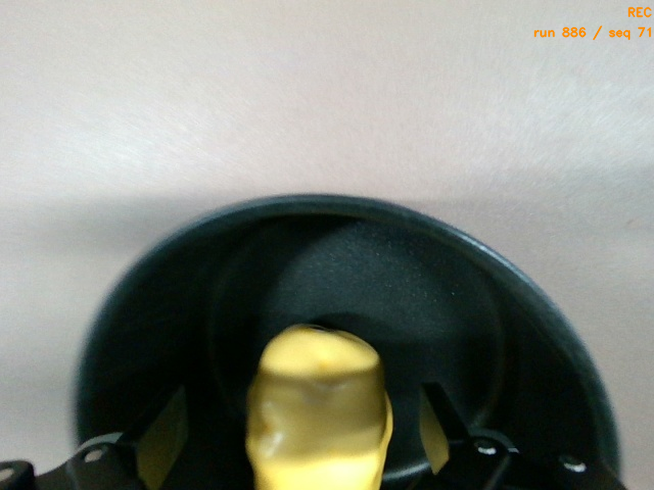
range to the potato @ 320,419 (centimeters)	15
